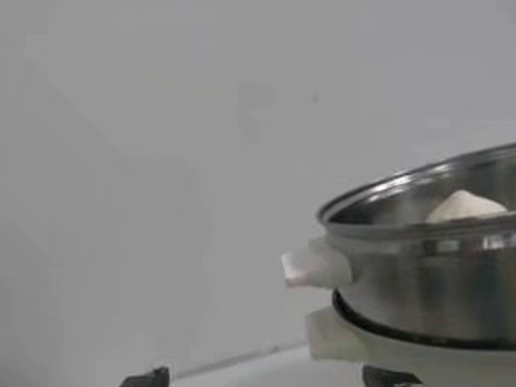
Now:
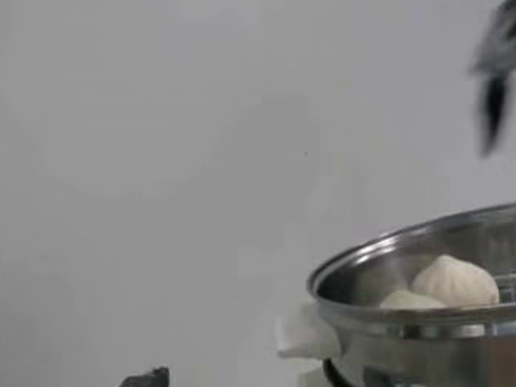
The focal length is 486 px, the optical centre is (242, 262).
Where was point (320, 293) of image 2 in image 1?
[331, 221]
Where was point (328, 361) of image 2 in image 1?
[337, 293]
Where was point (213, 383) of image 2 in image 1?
[218, 334]
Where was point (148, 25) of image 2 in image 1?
out of view
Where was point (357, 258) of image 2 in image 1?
[370, 196]
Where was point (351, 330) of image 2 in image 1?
[364, 255]
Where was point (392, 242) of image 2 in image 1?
[408, 180]
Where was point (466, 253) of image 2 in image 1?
[483, 190]
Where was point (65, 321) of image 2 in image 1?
[69, 270]
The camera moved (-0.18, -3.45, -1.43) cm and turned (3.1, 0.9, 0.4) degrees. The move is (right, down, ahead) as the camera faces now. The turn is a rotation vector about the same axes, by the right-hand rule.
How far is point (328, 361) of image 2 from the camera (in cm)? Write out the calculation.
Same point in image 1: (337, 293)
Lens distortion: small
With the camera's turn undone = (337, 293) rotated by (-3.1, -0.9, -0.4) degrees = (330, 319)
Parallax in y = 319 - 361 = -42 px
Pixels from centre = 319 - 262 = 57 px
Depth = (focal length * move down - pixels from centre * move ahead) / parallax = (486 * (-3.45) - 57 * (-1.43)) / (-42) = (-1676.7 - (-81.51)) / (-42) = -1595.19 / (-42) = 38.0 cm
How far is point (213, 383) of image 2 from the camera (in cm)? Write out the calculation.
Same point in image 1: (218, 334)
Lens distortion: small
With the camera's turn undone = (218, 334) rotated by (-3.1, -0.9, -0.4) degrees = (211, 361)
Parallax in y = 361 - 383 = -22 px
Pixels from centre = 361 - 262 = 99 px
Depth = (focal length * move down - pixels from centre * move ahead) / parallax = (486 * (-3.45) - 99 * (-1.43)) / (-22) = (-1676.7 - (-141.57)) / (-22) = -1535.13 / (-22) = 69.8 cm
